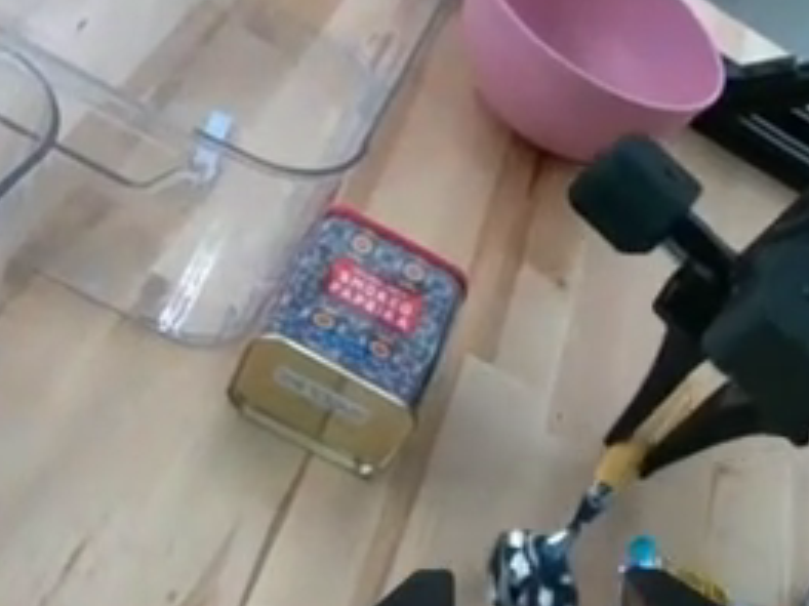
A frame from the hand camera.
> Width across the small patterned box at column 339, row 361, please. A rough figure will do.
Looks like 0.06 m.
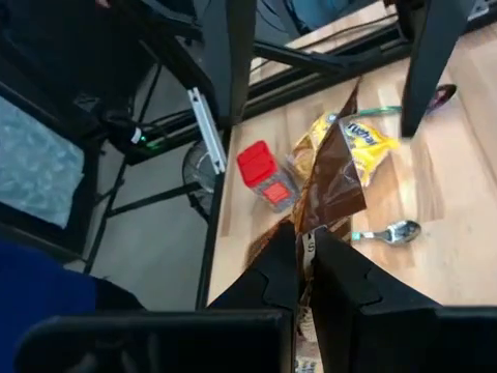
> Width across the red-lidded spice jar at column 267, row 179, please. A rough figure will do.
Looks like 0.05 m.
